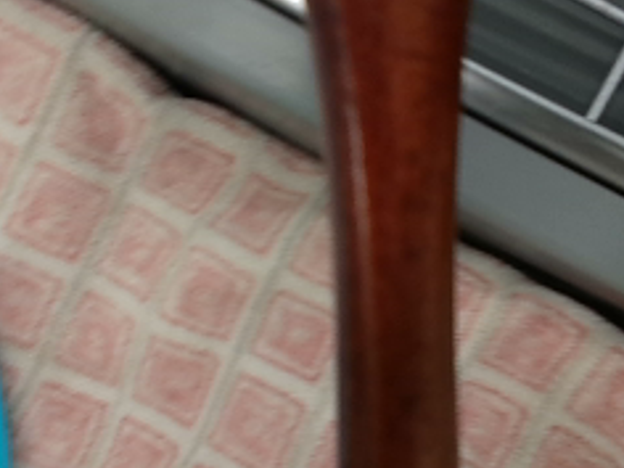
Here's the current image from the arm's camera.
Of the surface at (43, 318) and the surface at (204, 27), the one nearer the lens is the surface at (204, 27).
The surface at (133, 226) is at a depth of 0.19 meters.
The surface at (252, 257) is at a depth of 0.17 meters.
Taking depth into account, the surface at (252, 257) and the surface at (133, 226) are 0.03 meters apart.
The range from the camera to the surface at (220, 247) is 0.18 meters.
